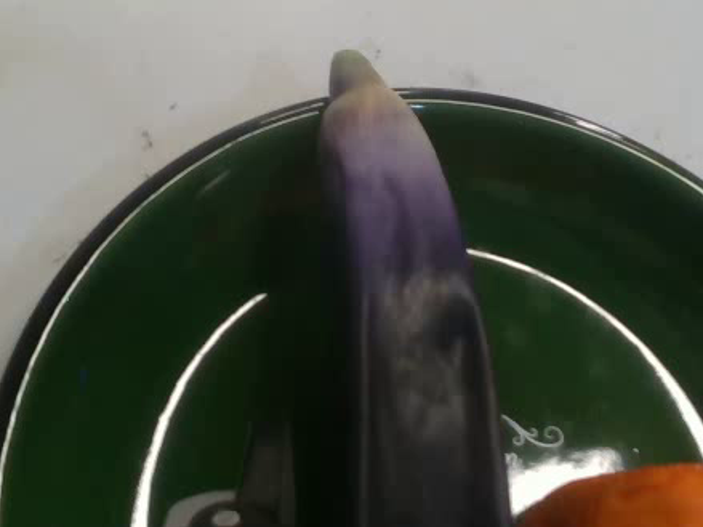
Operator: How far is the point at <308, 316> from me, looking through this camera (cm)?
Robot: 26.4 centimetres
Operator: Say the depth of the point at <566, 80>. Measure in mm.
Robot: 325 millimetres
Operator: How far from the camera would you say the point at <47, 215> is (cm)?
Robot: 26.6 centimetres
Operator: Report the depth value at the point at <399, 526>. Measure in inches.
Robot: 7.9 inches
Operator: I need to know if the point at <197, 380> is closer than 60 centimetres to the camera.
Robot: yes
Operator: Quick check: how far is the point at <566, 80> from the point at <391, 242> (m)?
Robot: 0.130 metres
